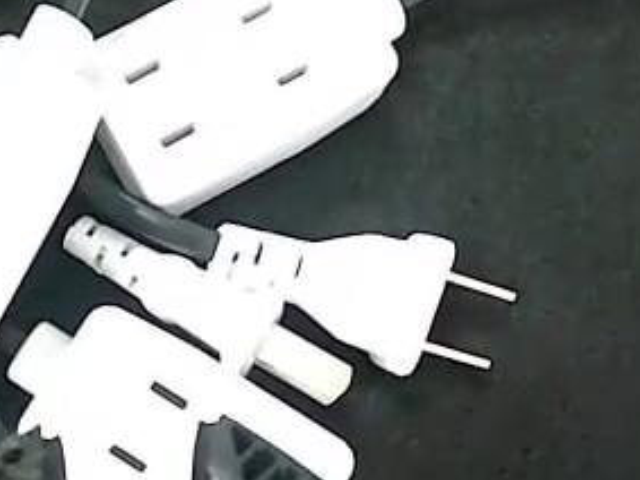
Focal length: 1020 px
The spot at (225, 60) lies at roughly 6.7 in from the camera.
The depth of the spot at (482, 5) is 7.9 in.
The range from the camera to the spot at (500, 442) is 7.4 in.
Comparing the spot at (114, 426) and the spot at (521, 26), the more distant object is the spot at (521, 26).
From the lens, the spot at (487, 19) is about 7.9 in away.
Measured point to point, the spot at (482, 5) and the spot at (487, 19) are 0.1 in apart.
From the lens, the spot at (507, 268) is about 7.6 in away.
